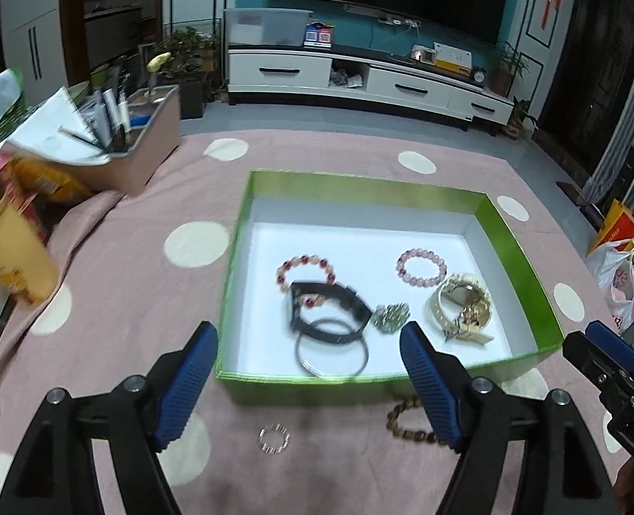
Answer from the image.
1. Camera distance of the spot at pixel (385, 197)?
The camera is 311 millimeters from the spot at pixel (385, 197).
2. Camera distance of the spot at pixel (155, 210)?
The camera is 330 millimeters from the spot at pixel (155, 210).
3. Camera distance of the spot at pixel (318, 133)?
The camera is 491 millimeters from the spot at pixel (318, 133).
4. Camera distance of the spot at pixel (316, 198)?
The camera is 307 millimeters from the spot at pixel (316, 198).
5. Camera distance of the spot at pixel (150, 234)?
The camera is 304 millimeters from the spot at pixel (150, 234).
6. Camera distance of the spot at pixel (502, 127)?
The camera is 1946 millimeters from the spot at pixel (502, 127).
